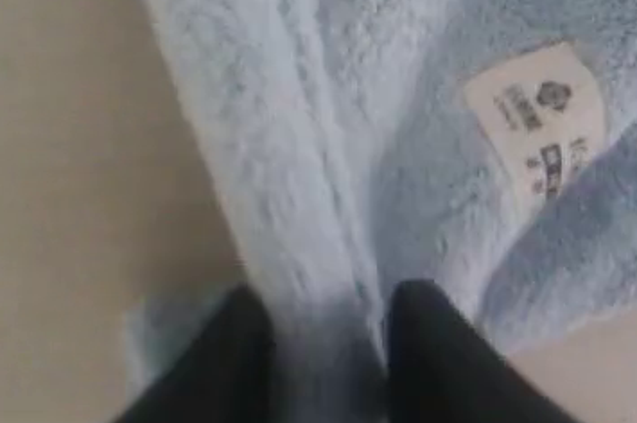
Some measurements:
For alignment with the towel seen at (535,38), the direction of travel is right.
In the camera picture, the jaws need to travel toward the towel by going up.
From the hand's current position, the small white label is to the right.
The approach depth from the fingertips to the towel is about 6 centimeters.
